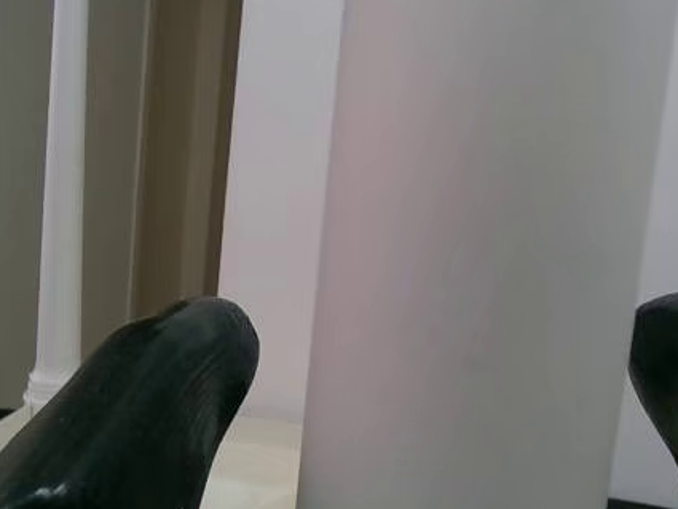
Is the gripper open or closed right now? The gripper is open, with its two fingers spread wide apart.
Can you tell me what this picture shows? A close-up view between two black gripper fingers shows a large, smooth pale grey upright shape, with a white panel, a slim white post and a cream-coloured base behind it.
Measure how far pixel (x=182, y=401) and the spot at (x=485, y=267) are from each other. Answer in a sentence. The segment joining pixel (x=182, y=401) and the spot at (x=485, y=267) has a length of 3.6 cm.
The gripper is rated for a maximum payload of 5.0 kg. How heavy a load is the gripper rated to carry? 5.0 kg
Let me know the depth of the spot at (x=485, y=267). Answer in a sentence. By my estimate, the spot at (x=485, y=267) is 7.0 cm from the camera.
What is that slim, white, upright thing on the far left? A thin white post or column
